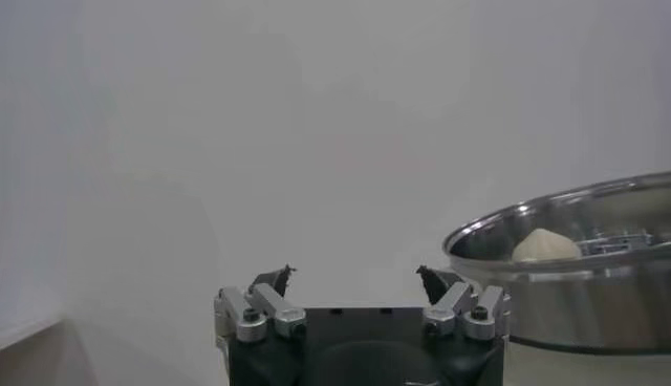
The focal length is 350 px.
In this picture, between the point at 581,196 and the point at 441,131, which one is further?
the point at 441,131

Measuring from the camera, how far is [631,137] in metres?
0.719

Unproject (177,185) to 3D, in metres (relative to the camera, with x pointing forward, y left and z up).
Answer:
(0.667, 0.309, 0.018)

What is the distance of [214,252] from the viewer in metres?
0.678

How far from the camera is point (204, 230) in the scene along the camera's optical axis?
0.674 meters

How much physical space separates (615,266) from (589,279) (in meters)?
0.018

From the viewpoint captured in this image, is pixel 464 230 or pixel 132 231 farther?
pixel 132 231

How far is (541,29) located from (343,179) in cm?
49.8

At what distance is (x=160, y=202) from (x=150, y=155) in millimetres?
93

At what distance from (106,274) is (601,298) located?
78.3cm

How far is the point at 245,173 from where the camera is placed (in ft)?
2.193

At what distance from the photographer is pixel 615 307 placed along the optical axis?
242 mm

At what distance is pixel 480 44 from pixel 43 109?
851mm

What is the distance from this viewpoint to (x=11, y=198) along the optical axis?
66.1cm

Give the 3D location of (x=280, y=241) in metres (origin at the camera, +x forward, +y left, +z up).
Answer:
(0.679, 0.111, -0.093)

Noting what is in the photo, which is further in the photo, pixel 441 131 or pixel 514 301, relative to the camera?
pixel 441 131

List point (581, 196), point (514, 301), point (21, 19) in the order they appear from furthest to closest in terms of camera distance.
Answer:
1. point (21, 19)
2. point (581, 196)
3. point (514, 301)

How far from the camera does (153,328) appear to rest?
0.687 m

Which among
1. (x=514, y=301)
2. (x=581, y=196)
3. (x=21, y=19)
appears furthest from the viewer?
(x=21, y=19)

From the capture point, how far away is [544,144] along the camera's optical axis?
701 millimetres

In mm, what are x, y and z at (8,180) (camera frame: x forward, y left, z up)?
(658, 632, 26)

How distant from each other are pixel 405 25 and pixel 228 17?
0.336 m

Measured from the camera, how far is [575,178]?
0.709m
